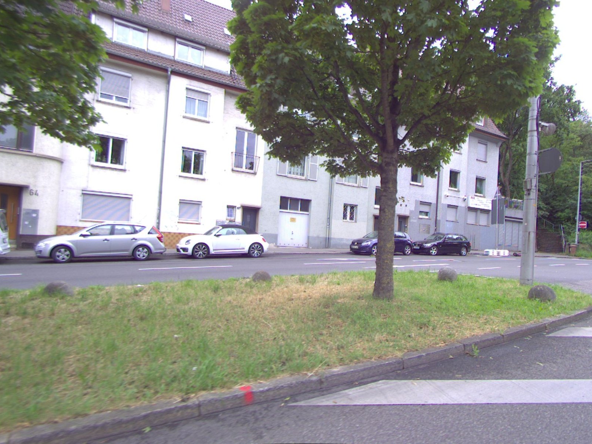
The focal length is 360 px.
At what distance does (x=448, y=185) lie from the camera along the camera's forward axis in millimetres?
29150

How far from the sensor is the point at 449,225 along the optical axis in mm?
29092

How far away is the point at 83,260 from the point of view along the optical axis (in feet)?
43.3

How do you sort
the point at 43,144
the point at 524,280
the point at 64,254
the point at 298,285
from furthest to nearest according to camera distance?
the point at 43,144, the point at 64,254, the point at 524,280, the point at 298,285

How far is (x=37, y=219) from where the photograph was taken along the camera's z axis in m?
16.0

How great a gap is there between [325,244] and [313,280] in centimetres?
1517

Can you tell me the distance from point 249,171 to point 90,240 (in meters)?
9.79

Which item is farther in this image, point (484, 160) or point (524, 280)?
point (484, 160)

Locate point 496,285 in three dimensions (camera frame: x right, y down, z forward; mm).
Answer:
(4731, 1427, 8415)

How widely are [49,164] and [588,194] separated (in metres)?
49.1

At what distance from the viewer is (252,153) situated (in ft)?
71.3

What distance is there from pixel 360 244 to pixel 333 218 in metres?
3.85

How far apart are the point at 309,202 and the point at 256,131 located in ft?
54.6

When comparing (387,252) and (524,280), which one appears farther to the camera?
(524,280)

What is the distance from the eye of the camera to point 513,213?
33.8m

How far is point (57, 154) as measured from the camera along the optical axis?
1659 centimetres

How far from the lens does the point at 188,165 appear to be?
1960 cm

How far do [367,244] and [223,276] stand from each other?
12837 mm

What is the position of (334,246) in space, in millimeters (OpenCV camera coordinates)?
(2507, 1492, 23292)

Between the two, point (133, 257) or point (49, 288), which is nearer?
point (49, 288)

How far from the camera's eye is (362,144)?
7618 mm

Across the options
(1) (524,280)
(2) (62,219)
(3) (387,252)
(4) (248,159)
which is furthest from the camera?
(4) (248,159)

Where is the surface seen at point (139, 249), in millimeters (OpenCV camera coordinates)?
(-6193, 1071, 14671)
